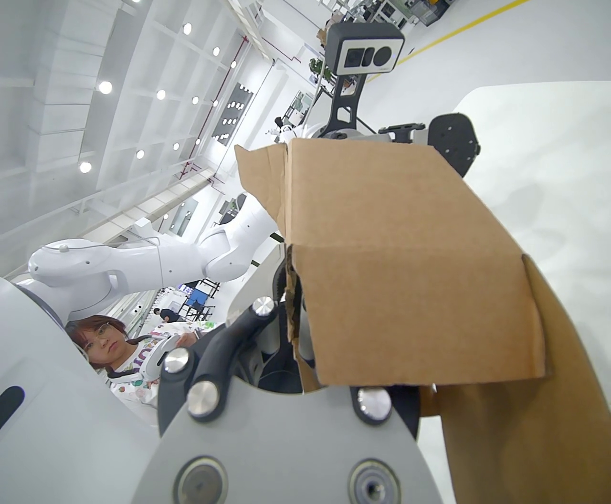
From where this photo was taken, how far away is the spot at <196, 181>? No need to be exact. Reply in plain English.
It's roughly 6.4 meters from the lens.
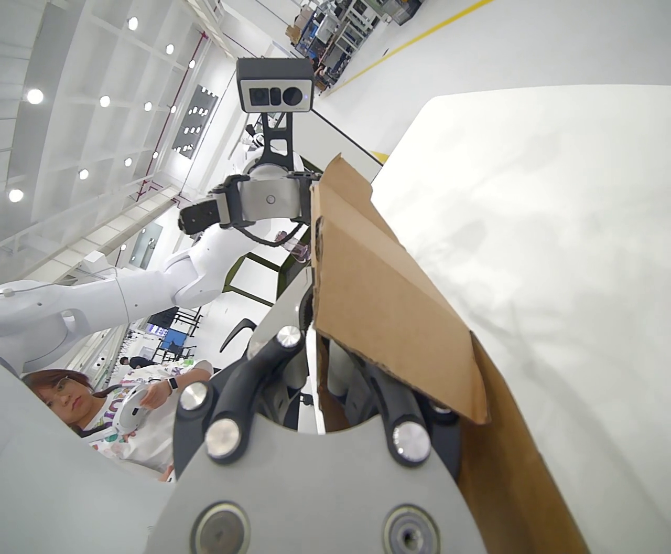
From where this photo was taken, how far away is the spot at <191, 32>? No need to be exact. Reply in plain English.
It's roughly 5.1 meters from the lens.
